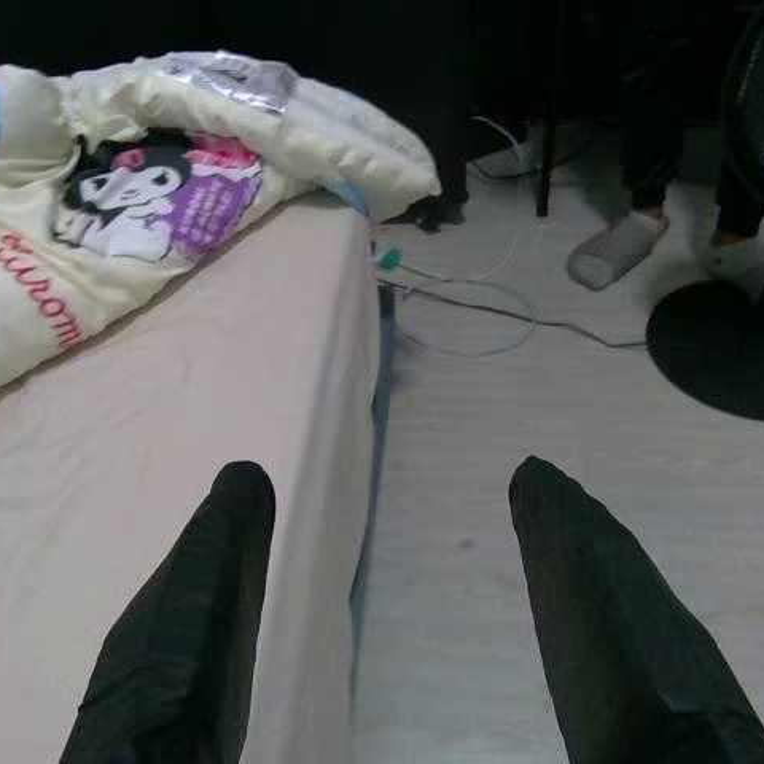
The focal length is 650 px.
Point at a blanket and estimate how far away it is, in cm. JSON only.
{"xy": [11, 229], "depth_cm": 59.2}
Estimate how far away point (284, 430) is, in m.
0.532
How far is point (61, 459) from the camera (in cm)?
52.6
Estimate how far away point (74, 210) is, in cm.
63.6
